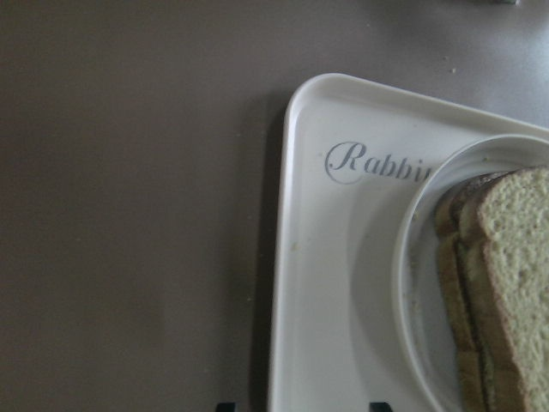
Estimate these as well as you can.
How much is the distance from the spot at (263, 284) to the spot at (543, 73)?
A) 17.1 centimeters
B) 46.2 centimeters
C) 28.1 centimeters
C) 28.1 centimeters
Quick sanity check: the spot at (24, 343) more than 32 centimeters out from the camera?
A) Yes
B) No
B) No
Distance to the spot at (263, 284) exceeds distance to the spot at (93, 363) by how much?
A) 1.9 centimeters
B) 5.3 centimeters
C) 8.9 centimeters
D) 3.2 centimeters
D) 3.2 centimeters
What distance separates the spot at (57, 207) from the camera?
A) 19.1 centimeters
B) 32.1 centimeters
A) 19.1 centimeters
